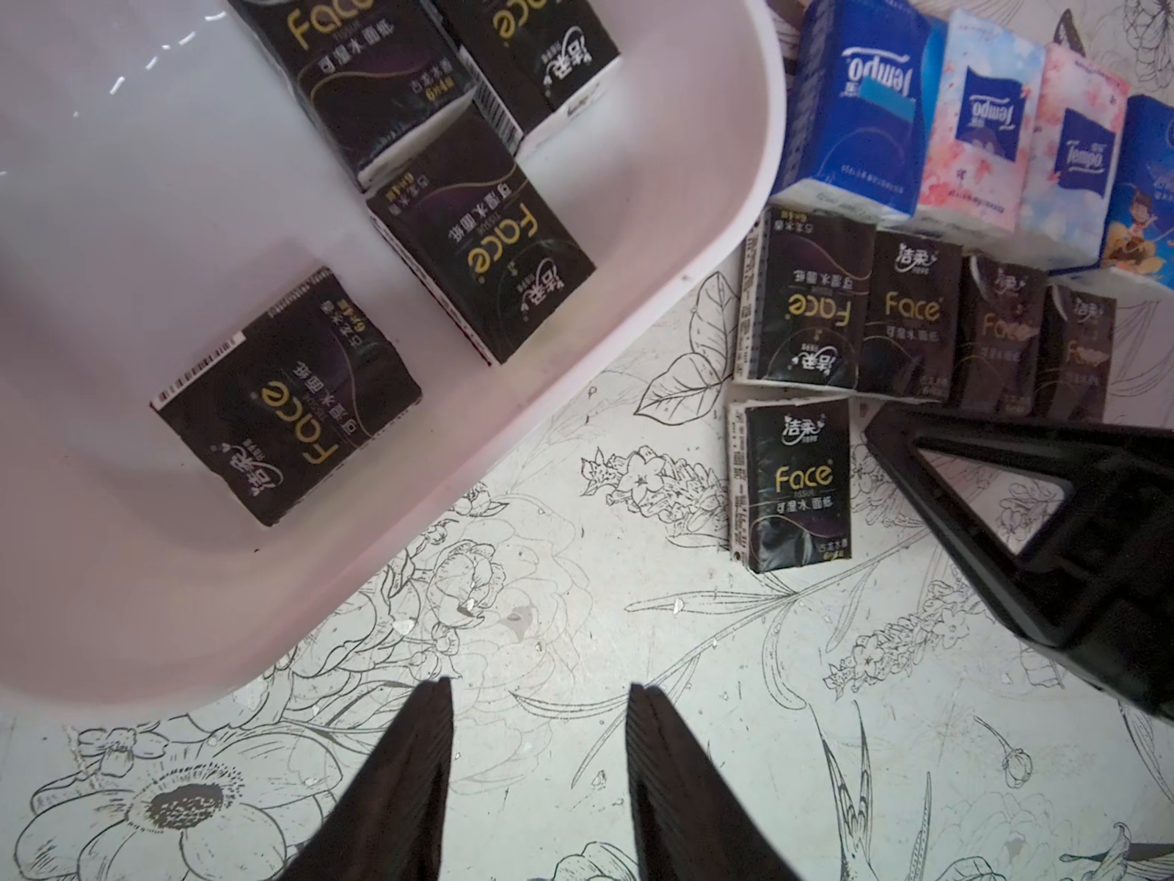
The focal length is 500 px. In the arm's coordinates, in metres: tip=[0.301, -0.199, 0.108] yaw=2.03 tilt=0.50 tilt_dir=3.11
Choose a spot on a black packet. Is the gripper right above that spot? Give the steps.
Black packet: pixel (304, 387)
Going straight down, the gripper lands at: (479, 565)
Error right in the image: about -0.055 m
Error up in the image: about 0.062 m
Image right, in the arm's axes = (cos(yaw), sin(yaw)) = (cos(2.03), sin(2.03)) = (-0.443, 0.896)
Image up, in the arm's axes = (-sin(yaw), cos(yaw)) = (-0.896, -0.443)
Move = error right * image right + error up * image up = -0.055 * (-0.443, 0.896) + 0.062 * (-0.896, -0.443) = (-0.031, -0.077) m
Target = tip + move = (0.301, -0.199) + (-0.031, -0.077) = (0.270, -0.276) m
Length of the move = sqrt((-0.031)^2 + (-0.077)^2) = 0.083 m
Lined up (within 0.02 m)? 0.083 >= 0.02, so no
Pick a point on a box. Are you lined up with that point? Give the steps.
Box: pixel (538, 53)
Going straight down, the gripper lands at: (479, 565)
Error right in the image: about 0.017 m
Error up in the image: about 0.162 m
Image right, in the arm's axes = (cos(yaw), sin(yaw)) = (cos(2.03), sin(2.03)) = (-0.443, 0.896)
Image up, in the arm's axes = (-sin(yaw), cos(yaw)) = (-0.896, -0.443)
Move = error right * image right + error up * image up = 0.017 * (-0.443, 0.896) + 0.162 * (-0.896, -0.443) = (-0.153, -0.057) m
Target = tip + move = (0.301, -0.199) + (-0.153, -0.057) = (0.148, -0.256) m
Length of the move = sqrt((-0.153)^2 + (-0.057)^2) = 0.163 m
Lined up (within 0.02 m)? 0.163 >= 0.02, so no
